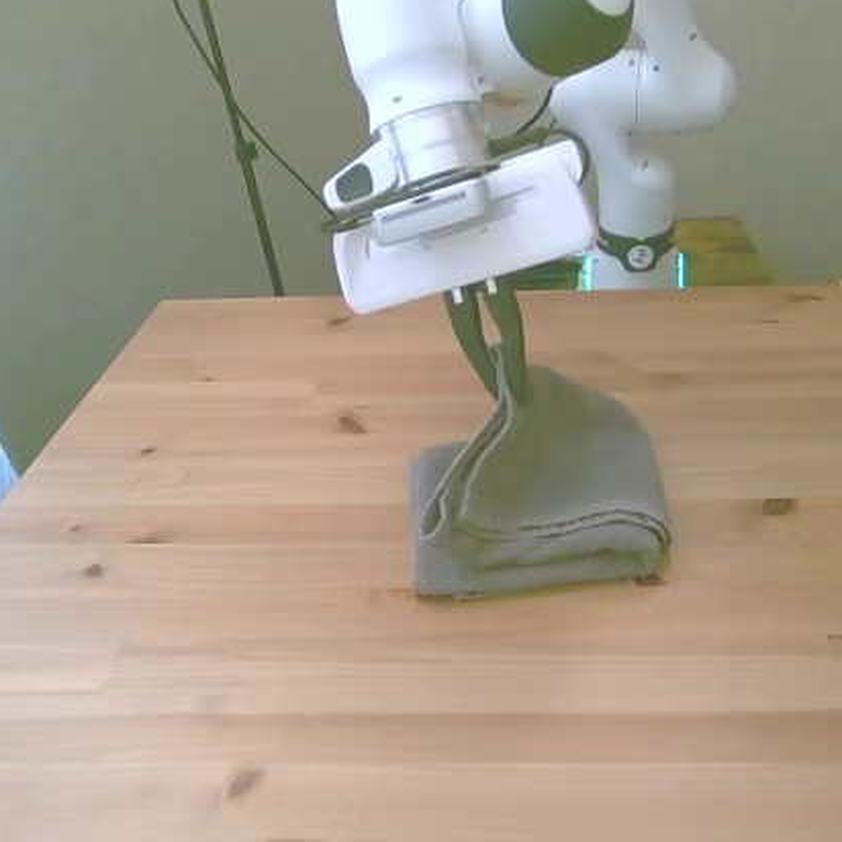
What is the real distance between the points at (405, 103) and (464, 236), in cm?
10.2
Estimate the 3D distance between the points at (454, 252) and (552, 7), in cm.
18.2
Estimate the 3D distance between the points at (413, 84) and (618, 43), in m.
0.15
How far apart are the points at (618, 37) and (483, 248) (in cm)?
17.7
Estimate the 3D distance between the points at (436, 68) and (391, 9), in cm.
4.9
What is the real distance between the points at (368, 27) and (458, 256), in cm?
17.1
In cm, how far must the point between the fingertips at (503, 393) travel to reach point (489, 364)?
2.8
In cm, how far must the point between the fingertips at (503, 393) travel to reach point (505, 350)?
3.8
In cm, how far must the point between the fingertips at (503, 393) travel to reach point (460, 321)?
6.6
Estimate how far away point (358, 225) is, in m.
0.61
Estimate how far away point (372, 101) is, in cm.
58.4
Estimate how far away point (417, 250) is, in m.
0.61
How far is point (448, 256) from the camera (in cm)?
60.5
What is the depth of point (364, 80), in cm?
58.3
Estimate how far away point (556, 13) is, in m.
0.55
